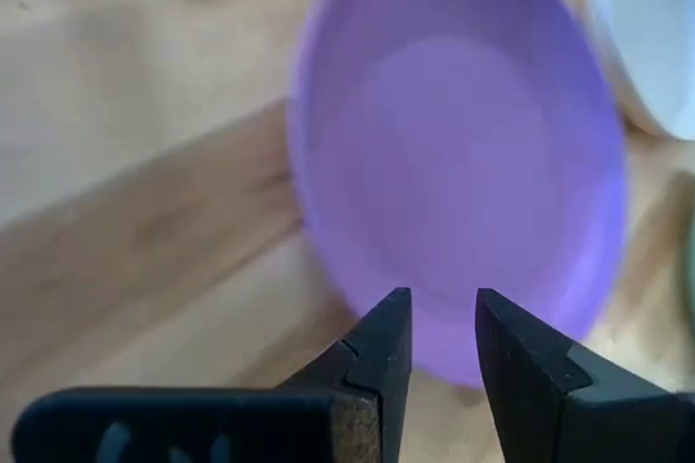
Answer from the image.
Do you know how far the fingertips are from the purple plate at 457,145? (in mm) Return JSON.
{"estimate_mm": 113}
